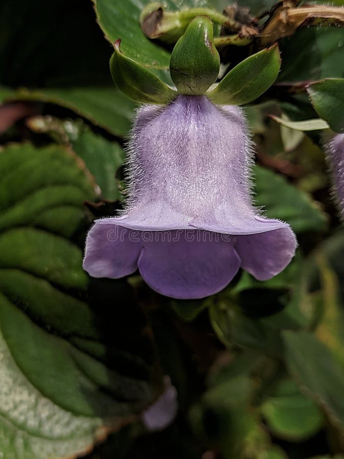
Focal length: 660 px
Depth to the flower petal at (188, 263), please. Measure in meters. Tell me briefly.
Looks like 0.117 m.
How far from the camera would you say the hairy flower tube at (189, 205) is? Measure in meters. Tell me briefly.
I'd estimate 0.106 m.
Camera-to-spot at (108, 386) range? Measure in meters. Tell me briefly.
About 0.135 m.
Give me the range from the camera to the spot at (267, 302). Measure in meters. Tell me briefly.
0.146 m, roughly.
Let me know the depth of the spot at (281, 239). Measure in meters. Tell me briefly.
Its depth is about 0.112 m.
So is the spot at (232, 211) further from the camera than 0.074 m, would you say? Return a boolean.
true
Checking: how far is the hairy flower tube at (189, 205) from the flower petal at (188, 263)? Measure in meters. Tell me briefly.
Roughly 0.015 m in a straight line.
